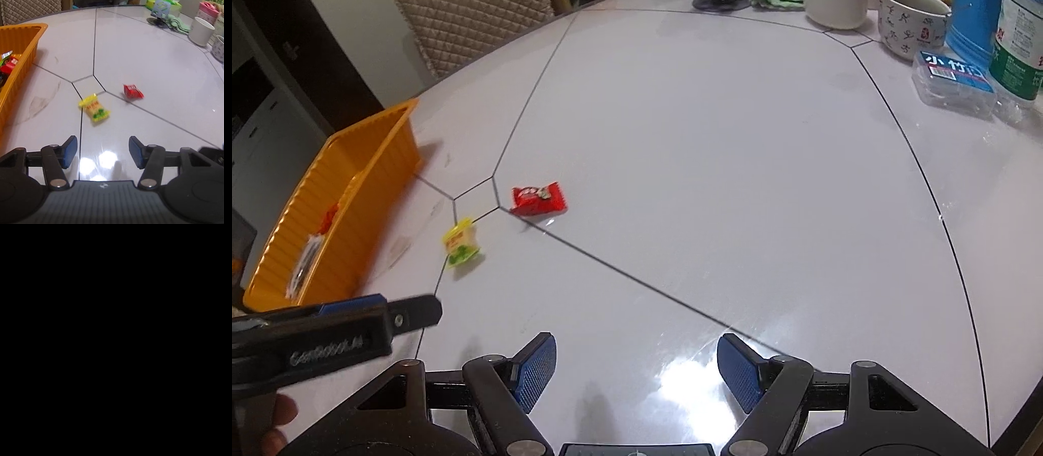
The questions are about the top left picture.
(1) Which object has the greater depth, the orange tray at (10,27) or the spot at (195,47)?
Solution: The more distant is the spot at (195,47).
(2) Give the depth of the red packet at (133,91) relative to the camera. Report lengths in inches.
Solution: It's about 9.9 inches away.
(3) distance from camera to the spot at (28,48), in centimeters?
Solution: That's 20.6 centimeters.
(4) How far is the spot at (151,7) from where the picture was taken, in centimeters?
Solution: Its depth is about 56.4 centimeters.
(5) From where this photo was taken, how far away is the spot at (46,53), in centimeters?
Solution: 30.5 centimeters.
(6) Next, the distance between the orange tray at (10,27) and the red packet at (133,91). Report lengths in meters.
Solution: About 0.292 meters, straight-line.
